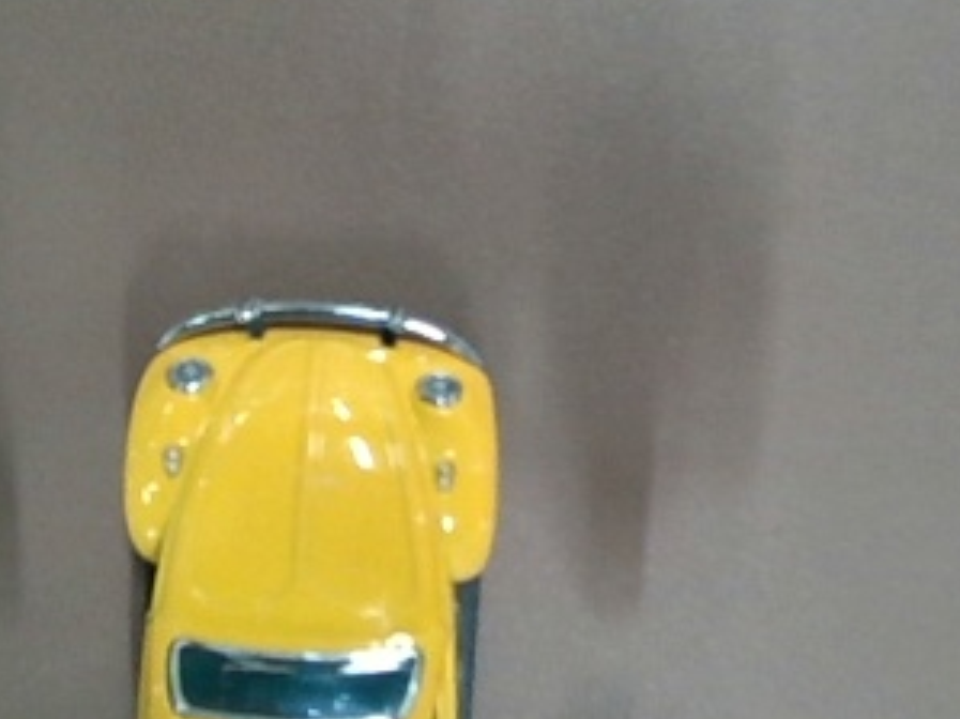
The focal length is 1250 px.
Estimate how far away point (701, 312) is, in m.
0.169
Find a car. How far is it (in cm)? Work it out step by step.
Location: (300, 678)
Edges: (141, 690), (471, 692)
Apparent size = √((471 - 141)² + (692 - 690)²) = 330 px
True size ≈ 3.9 cm
Depth = focal length · true size / apparent size = 1250 · 3.9 / 330 = 14.8 cm
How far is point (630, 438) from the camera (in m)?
0.171
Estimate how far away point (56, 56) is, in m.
0.161
